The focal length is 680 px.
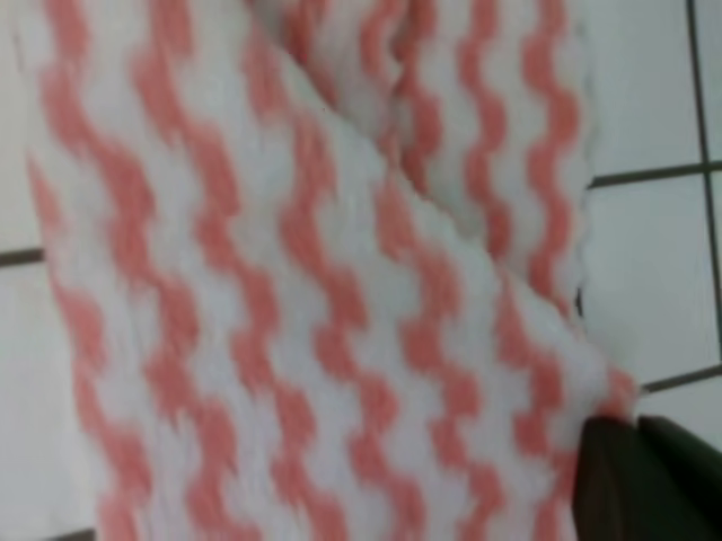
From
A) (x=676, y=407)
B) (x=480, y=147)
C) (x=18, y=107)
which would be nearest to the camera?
(x=18, y=107)

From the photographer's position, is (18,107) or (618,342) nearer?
(18,107)

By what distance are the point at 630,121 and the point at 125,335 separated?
4.76 inches

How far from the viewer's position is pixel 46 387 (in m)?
0.12

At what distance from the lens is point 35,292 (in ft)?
0.39

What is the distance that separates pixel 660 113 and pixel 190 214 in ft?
0.36

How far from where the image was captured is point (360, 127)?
133mm

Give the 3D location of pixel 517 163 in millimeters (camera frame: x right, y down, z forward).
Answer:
(36, -27, 146)

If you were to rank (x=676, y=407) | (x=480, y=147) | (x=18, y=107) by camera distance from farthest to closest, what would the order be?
(x=676, y=407) → (x=480, y=147) → (x=18, y=107)

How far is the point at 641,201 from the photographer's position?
160 mm

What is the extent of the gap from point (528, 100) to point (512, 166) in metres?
0.01

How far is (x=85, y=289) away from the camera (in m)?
0.14

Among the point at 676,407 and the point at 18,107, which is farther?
the point at 676,407

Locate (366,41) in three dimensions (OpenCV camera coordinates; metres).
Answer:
(0.003, -0.048, 0.132)

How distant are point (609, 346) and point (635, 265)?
2.0 cm

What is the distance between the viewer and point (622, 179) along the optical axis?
15.8 centimetres

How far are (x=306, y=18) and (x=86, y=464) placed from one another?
0.302 ft

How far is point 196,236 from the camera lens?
13.9 cm

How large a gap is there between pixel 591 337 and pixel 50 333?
11.4 cm

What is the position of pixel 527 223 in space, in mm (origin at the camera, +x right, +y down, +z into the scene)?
(38, -14, 147)

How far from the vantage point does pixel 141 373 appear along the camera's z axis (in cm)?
13.9

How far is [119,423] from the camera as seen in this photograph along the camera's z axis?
140 millimetres

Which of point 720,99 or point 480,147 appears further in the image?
point 720,99
